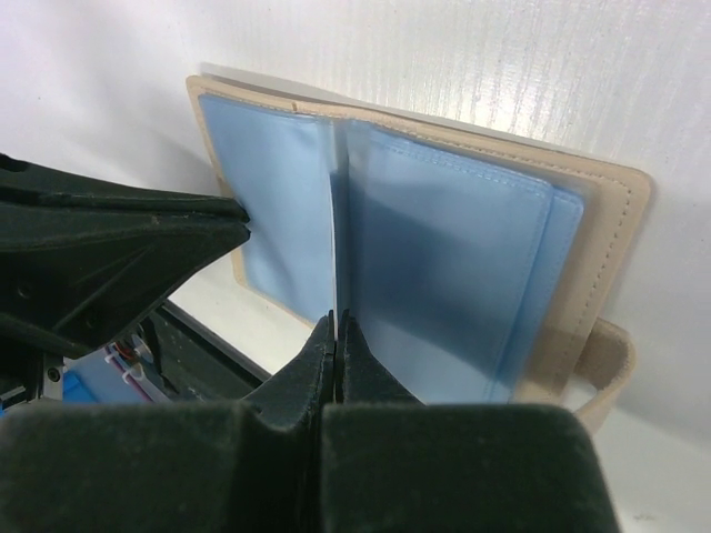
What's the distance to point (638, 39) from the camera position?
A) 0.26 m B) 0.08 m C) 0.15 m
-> B
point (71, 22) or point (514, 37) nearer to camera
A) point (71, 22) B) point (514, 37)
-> B
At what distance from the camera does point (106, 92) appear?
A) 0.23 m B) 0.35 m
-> A
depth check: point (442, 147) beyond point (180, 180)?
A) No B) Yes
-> A
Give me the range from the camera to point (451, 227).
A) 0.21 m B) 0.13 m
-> B
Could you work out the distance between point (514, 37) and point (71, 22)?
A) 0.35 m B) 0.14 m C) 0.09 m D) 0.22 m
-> D
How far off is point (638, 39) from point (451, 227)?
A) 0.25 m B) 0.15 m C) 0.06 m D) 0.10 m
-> C
